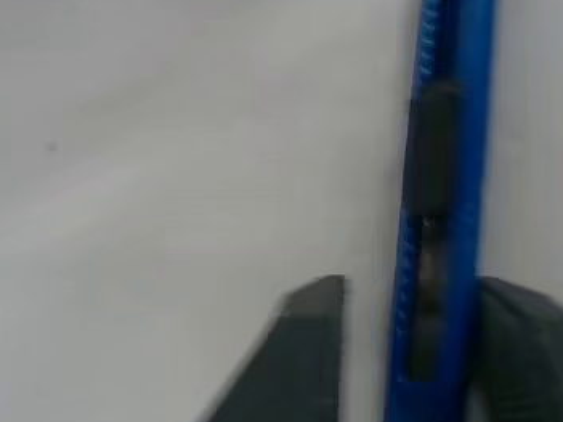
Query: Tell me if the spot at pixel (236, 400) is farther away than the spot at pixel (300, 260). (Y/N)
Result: N
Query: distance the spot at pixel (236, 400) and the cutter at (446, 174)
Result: 4.7 cm
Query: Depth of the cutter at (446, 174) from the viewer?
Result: 9.4 cm
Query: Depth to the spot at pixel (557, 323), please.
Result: 7.3 cm
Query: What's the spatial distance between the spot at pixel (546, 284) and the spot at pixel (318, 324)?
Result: 4.0 cm
